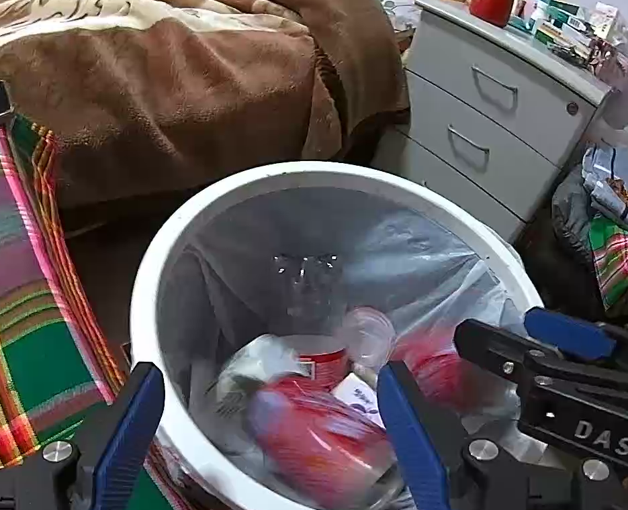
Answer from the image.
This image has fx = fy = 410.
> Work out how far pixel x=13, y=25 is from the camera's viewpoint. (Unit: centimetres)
56.0
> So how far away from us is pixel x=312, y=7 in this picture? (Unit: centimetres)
66.3
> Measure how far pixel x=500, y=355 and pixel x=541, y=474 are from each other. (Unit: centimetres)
8.1
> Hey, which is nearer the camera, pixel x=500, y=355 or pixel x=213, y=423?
pixel x=500, y=355
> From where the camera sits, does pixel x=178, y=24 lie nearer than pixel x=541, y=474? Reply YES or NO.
NO
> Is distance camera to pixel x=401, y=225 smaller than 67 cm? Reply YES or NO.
YES
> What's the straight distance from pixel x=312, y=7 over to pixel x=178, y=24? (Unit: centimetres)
25.8
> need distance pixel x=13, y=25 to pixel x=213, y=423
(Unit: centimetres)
83.6
